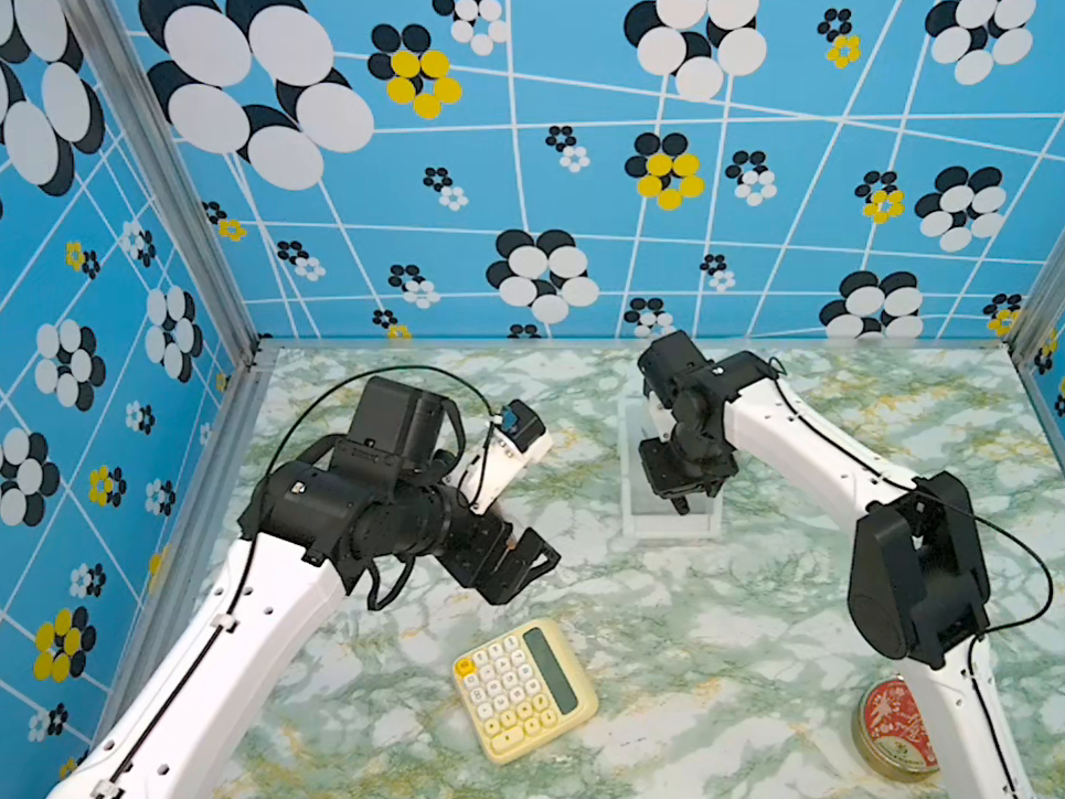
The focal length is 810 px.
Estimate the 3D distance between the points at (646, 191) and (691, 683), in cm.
61.9
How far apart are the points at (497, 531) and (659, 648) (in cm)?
36.5
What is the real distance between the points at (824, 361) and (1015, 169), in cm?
34.8
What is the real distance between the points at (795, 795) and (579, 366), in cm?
63.6
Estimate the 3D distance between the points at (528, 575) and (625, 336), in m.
0.633
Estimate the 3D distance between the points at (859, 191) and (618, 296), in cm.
35.8
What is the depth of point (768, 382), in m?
0.738
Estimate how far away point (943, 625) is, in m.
0.614
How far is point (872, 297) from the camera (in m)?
1.201
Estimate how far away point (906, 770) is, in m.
0.807
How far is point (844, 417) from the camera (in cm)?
113.4
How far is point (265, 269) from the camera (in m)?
1.164
